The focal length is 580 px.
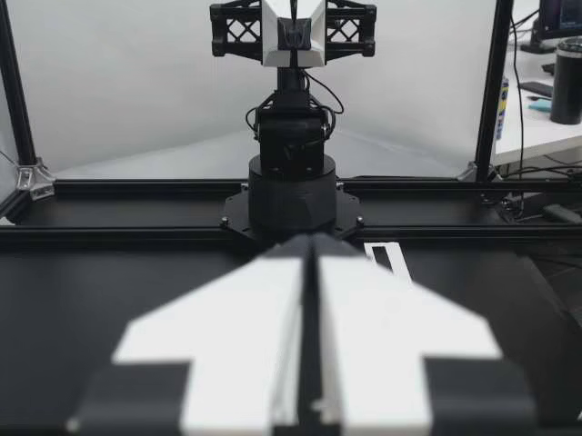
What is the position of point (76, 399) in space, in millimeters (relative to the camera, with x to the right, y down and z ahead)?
(-197, 157, 492)

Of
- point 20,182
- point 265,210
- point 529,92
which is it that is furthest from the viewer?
point 529,92

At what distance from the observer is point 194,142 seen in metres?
1.030

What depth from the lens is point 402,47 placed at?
0.937m

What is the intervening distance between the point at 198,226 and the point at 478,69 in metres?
0.499

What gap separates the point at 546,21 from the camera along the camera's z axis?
1.508 meters

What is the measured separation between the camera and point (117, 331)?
0.570m

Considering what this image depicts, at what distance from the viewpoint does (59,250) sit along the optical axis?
71.3cm

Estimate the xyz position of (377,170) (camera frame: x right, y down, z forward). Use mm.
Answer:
(123, -80, 1043)

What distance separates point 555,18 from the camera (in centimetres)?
150.0

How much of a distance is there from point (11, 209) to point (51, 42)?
10.56 inches

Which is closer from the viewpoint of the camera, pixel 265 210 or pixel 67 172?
pixel 265 210

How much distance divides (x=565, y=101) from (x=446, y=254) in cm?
71.2

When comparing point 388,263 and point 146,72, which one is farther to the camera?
point 146,72

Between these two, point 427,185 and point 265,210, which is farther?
point 427,185

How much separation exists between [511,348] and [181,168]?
63.5 centimetres

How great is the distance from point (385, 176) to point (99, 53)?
19.92 inches

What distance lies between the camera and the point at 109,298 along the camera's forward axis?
2.041 feet

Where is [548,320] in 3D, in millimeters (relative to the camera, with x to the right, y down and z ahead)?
(248, 109, 599)

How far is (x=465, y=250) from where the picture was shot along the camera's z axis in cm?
72.9

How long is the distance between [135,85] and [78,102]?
9.5 cm

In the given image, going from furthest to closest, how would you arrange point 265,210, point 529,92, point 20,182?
1. point 529,92
2. point 20,182
3. point 265,210

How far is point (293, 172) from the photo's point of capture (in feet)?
2.128
